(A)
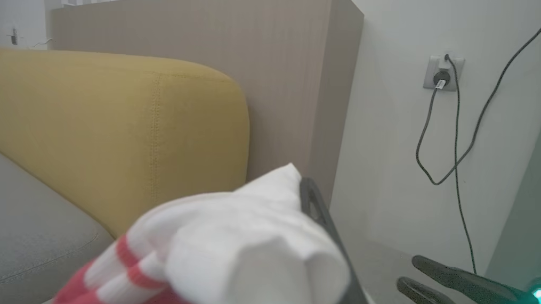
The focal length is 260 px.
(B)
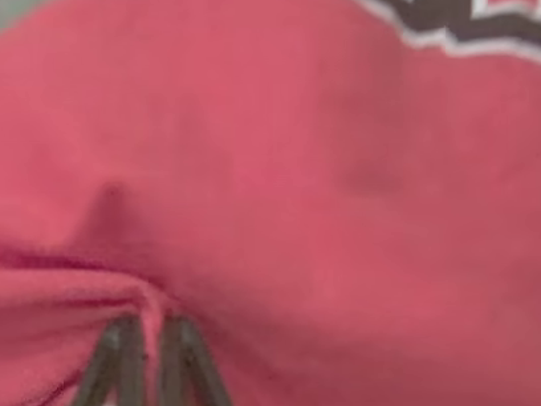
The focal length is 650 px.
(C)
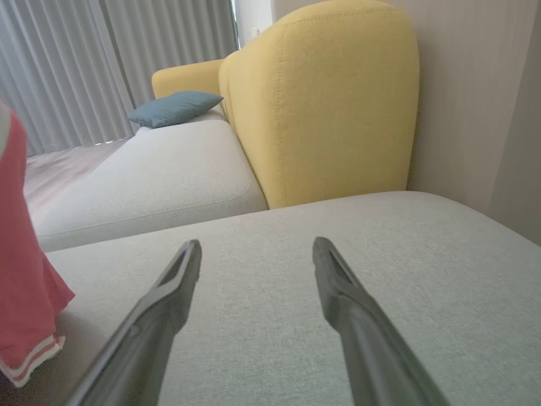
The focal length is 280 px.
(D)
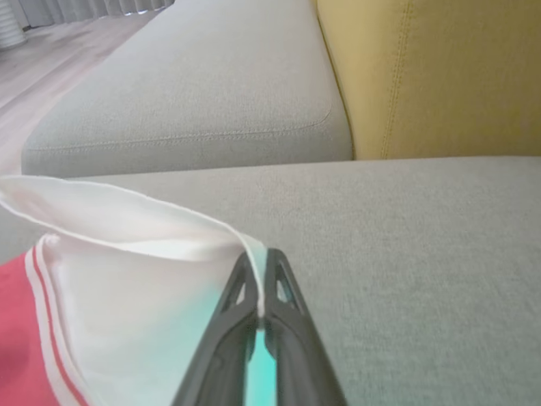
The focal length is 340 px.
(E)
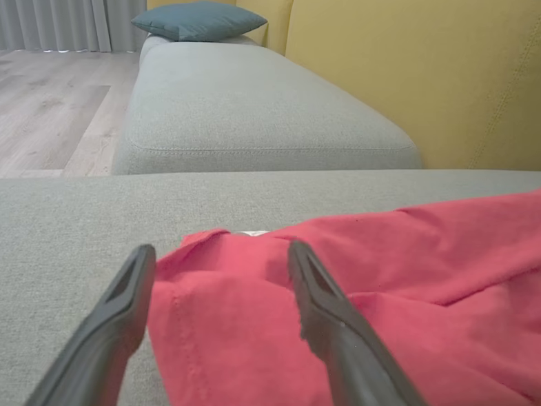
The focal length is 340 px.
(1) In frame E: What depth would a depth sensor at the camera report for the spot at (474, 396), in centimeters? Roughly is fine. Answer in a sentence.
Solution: Measured from the camera, the spot at (474, 396) is 15 cm away.
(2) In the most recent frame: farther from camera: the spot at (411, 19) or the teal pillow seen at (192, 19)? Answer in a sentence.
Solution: Between the teal pillow seen at (192, 19) and the spot at (411, 19), the one that lies farther from the camera is the teal pillow seen at (192, 19).
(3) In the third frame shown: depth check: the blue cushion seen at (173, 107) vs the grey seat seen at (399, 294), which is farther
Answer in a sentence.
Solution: Of the pair the blue cushion seen at (173, 107) and the grey seat seen at (399, 294), the one farther out is the blue cushion.
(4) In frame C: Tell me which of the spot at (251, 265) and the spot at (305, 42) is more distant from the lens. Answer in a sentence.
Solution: Between the spot at (251, 265) and the spot at (305, 42), the greater distance from the camera belongs to the spot at (305, 42).
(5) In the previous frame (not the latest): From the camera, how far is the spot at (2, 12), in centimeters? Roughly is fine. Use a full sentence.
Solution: The distance from the camera to the spot at (2, 12) comes out to 264 cm.
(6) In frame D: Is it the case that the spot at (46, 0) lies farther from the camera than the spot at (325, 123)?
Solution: Yep
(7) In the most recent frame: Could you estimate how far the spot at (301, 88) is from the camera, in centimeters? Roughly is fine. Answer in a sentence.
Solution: The camera is separated from the spot at (301, 88) by 81 cm.
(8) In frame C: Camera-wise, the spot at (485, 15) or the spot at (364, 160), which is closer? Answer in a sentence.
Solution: Comparing how far the spot at (485, 15) and the spot at (364, 160) are from the camera, the nearer is the spot at (485, 15).
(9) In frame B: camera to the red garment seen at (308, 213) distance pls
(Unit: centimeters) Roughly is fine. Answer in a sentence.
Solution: The z-distance from the camera to the red garment seen at (308, 213) is 12 cm.
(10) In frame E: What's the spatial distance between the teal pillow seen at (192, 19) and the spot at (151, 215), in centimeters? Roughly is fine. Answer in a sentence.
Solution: The straight-line distance between the teal pillow seen at (192, 19) and the spot at (151, 215) is 146 cm.
